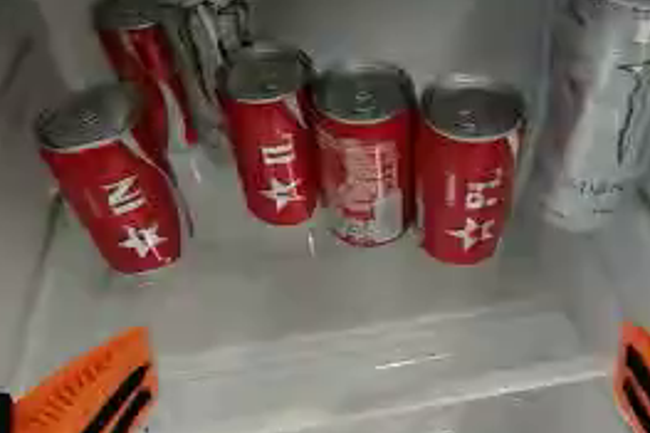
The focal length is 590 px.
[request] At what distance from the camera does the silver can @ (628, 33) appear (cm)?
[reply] 27.4
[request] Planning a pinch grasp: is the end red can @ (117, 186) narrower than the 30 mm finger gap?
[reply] no
